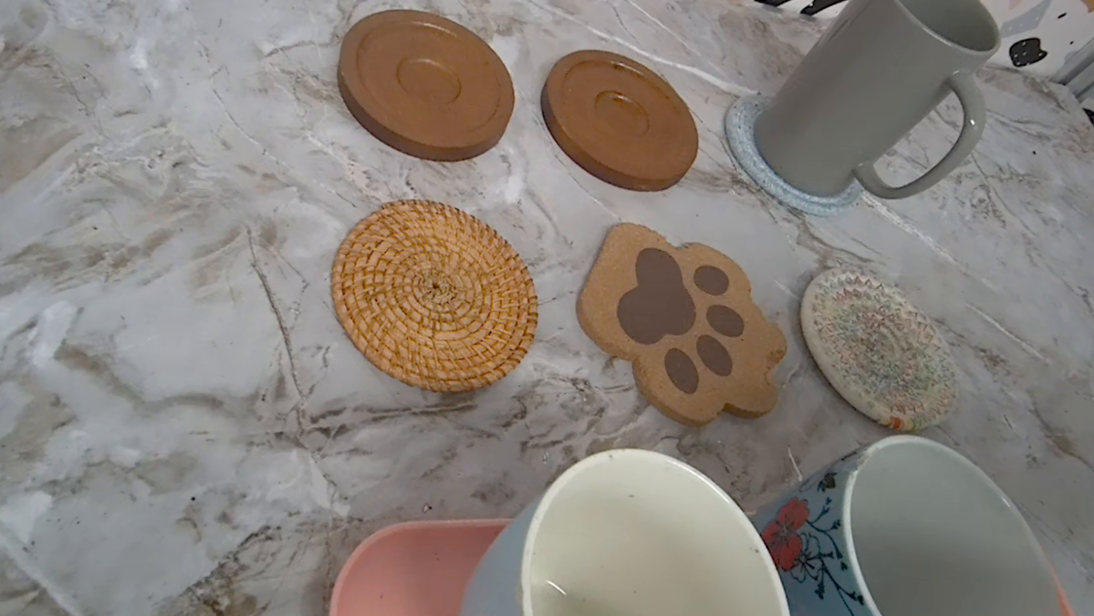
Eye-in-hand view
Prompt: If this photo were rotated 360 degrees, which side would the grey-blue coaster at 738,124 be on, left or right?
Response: right

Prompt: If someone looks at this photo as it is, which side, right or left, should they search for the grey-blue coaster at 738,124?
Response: right

